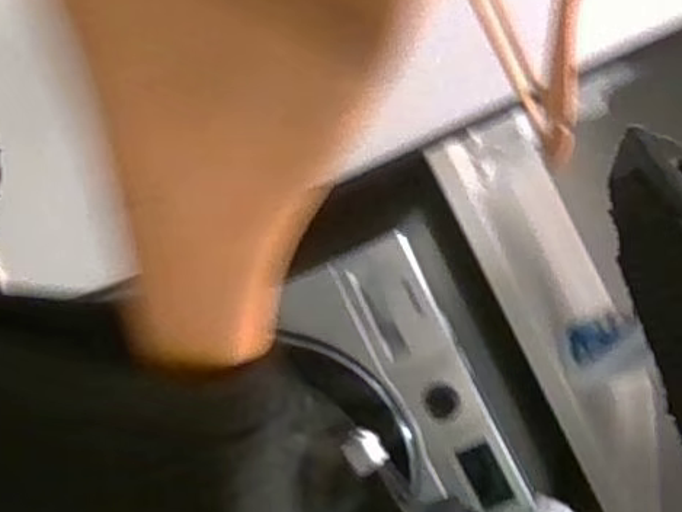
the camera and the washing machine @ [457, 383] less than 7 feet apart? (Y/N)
Y
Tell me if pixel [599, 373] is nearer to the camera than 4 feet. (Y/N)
N
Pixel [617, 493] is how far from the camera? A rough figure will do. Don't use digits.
six feet
